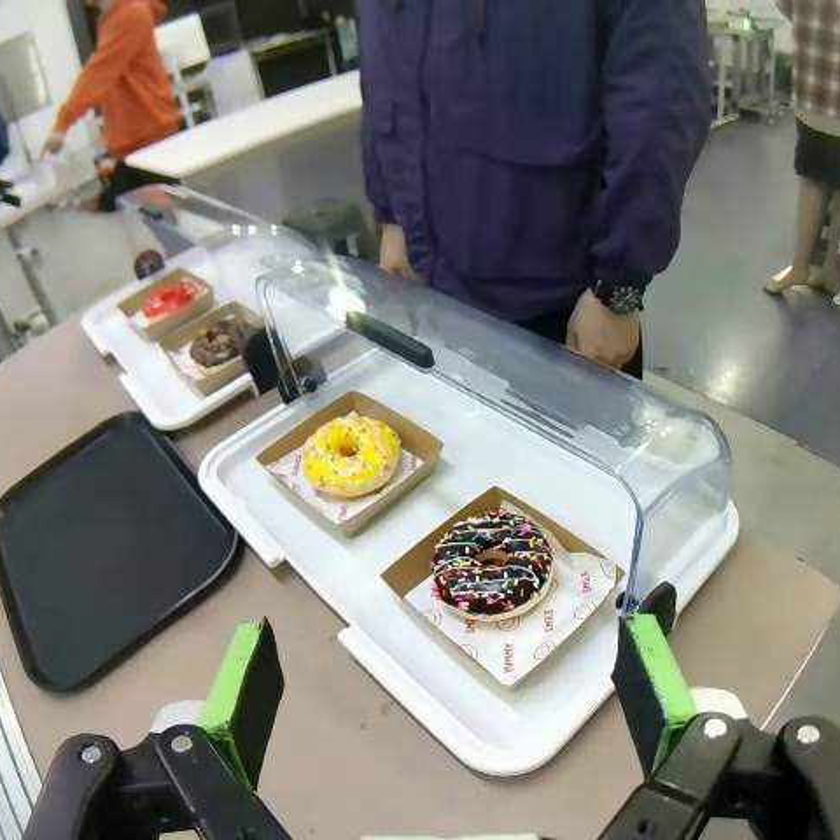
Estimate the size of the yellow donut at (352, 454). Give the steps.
Physical size: about 9.5 cm
Edges: (301, 457), (398, 457)
Size in pixels = 398 - 301 = 97 px
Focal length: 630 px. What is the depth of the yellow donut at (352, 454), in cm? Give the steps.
Distance = focal length * physical size / size in pixels = 630 * 9.5 / 97 = 61.7 cm
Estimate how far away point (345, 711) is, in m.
0.434
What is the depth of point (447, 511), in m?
0.565
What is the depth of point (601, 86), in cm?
62.1
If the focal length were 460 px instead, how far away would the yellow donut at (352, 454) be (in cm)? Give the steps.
Distance = focal length * physical size / size in pixels = 460 * 9.5 / 97 = 45.1 cm
